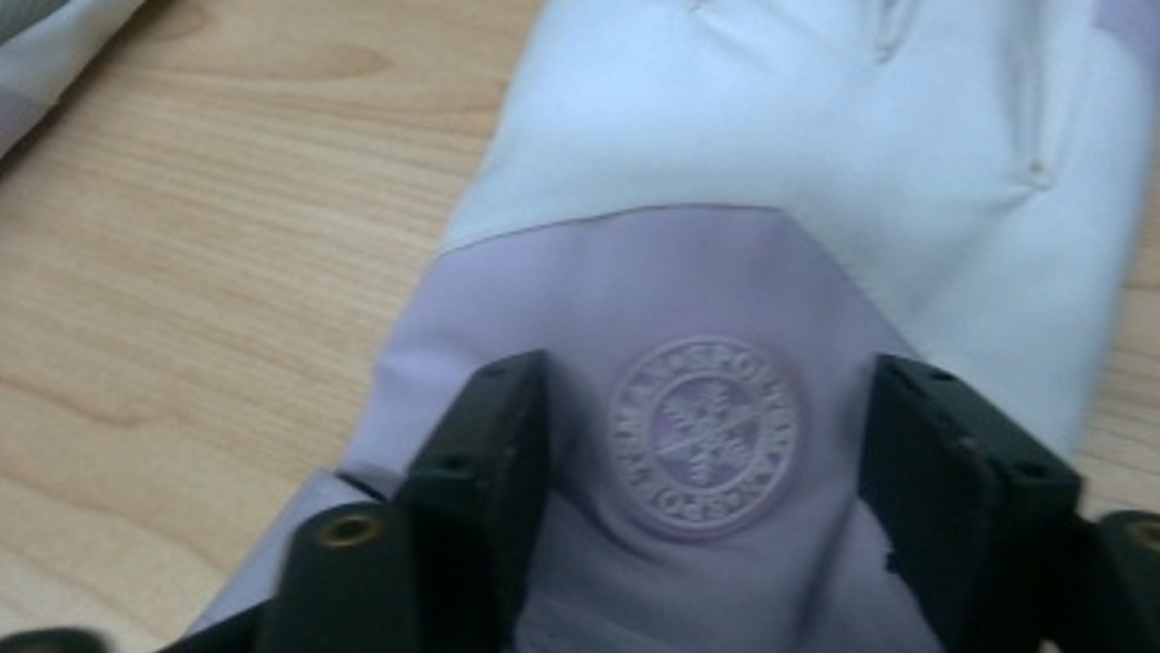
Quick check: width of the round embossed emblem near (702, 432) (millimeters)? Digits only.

27

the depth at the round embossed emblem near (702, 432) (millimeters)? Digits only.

99

